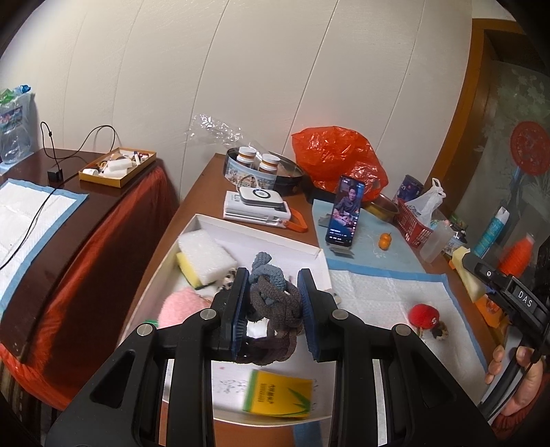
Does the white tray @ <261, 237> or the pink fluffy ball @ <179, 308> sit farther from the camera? The white tray
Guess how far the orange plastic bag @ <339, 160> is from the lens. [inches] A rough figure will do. About 24 in
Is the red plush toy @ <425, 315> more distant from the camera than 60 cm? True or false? False
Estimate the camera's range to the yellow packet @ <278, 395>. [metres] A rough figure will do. About 0.17 m
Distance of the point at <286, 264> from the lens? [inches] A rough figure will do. About 16 in
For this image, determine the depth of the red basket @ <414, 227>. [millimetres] About 630 mm
